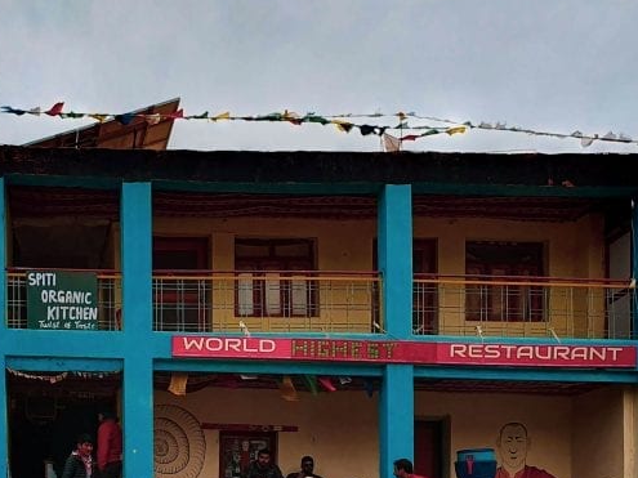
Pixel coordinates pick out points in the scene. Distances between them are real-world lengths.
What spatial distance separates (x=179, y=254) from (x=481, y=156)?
5.33 metres

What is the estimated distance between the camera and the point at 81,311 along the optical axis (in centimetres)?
2070

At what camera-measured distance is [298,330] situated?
22.9 meters

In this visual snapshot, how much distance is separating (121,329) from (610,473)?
26.3ft

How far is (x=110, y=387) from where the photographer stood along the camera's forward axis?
23.1 metres

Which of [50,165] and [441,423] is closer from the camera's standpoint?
[50,165]

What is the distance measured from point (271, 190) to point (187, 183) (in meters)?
1.30

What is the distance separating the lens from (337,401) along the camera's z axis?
2385cm

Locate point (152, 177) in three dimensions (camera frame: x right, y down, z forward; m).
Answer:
(-2.41, -0.90, 20.65)

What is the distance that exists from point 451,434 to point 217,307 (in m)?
4.69

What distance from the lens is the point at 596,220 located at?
2373 centimetres

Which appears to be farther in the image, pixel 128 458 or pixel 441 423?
pixel 441 423

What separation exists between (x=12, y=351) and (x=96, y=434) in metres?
4.27

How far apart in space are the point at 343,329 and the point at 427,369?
6.61 feet

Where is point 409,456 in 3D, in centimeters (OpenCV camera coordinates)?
(132, 318, 2083)

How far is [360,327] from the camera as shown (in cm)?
2281

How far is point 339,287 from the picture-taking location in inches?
908

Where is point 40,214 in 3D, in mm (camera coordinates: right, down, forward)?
(-4408, -388, 22521)

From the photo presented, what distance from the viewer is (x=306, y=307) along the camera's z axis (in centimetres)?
2301

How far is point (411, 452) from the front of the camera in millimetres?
20629
